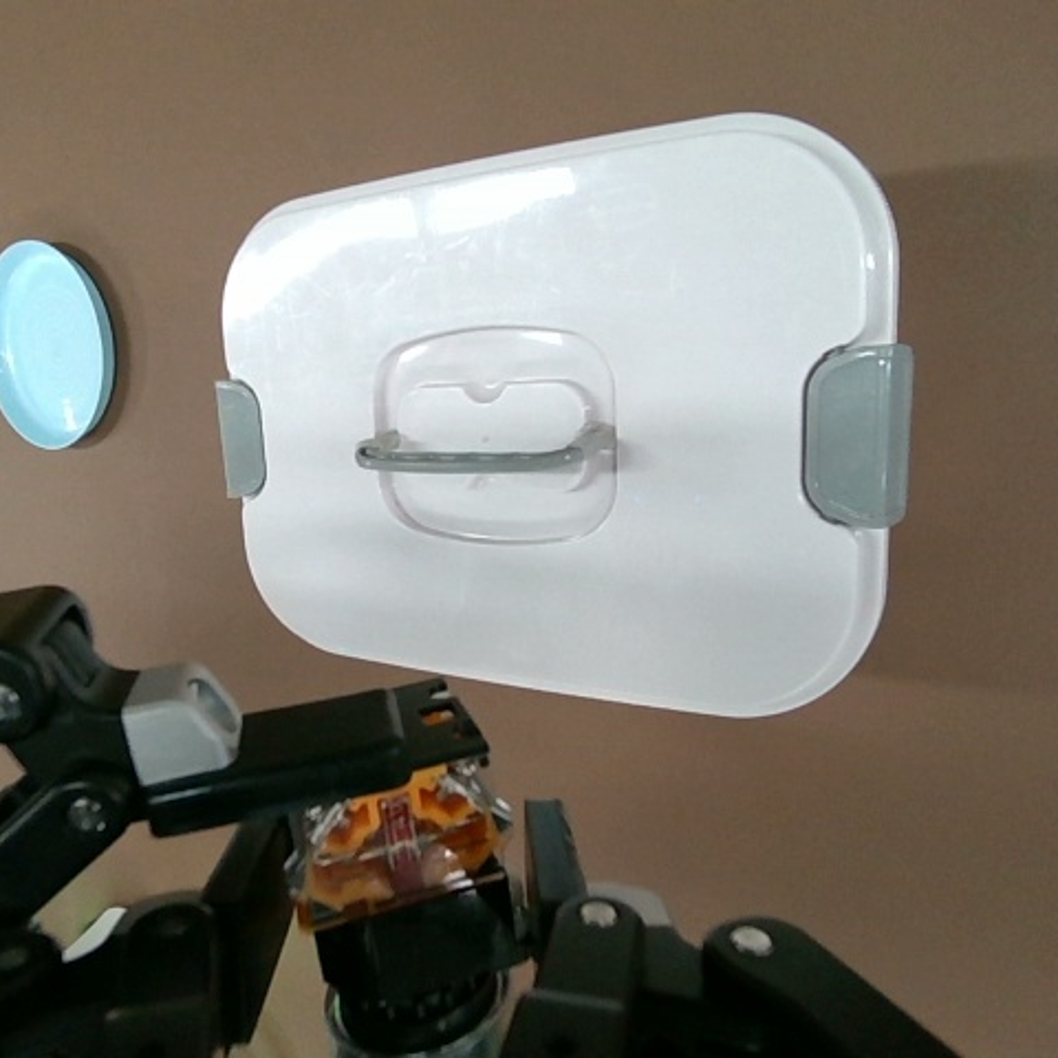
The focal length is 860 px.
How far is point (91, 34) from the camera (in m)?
0.673
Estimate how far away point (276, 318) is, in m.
0.432
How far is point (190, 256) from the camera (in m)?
0.665
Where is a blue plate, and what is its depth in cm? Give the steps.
Location: (47, 336)
Edges: (47, 245), (47, 448)
Size in the image = 448 − 245 = 203 px
Actual size ≈ 17.5 cm
Depth = focal length × actual size / size in the image = 860 × 17.5 / 203 = 74.1 cm
